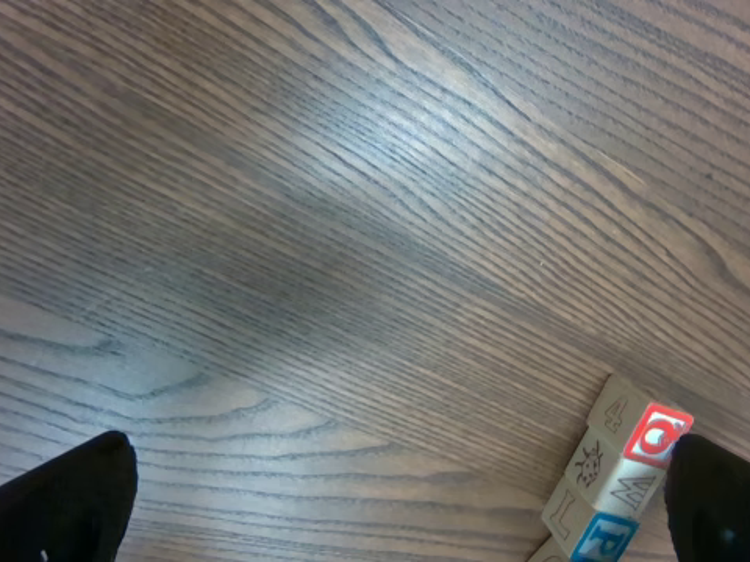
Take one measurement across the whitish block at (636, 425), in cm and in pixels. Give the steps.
Actual span ≈ 3.0 cm
Opposite edges: (620, 454), (651, 400)
Span in the image = √((651 - 620)² + (454 - 400)²) = 62 px
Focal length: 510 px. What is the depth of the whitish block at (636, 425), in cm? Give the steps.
Distance from the camera = focal length · actual span / span in the image = 510 · 3.0 / 62 = 24.7 cm
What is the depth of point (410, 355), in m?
0.23
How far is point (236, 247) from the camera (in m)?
0.20
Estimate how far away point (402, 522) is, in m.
0.26
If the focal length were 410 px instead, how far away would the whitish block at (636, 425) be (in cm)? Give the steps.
Distance from the camera = focal length · actual span / span in the image = 410 · 3.0 / 62 = 19.8 cm
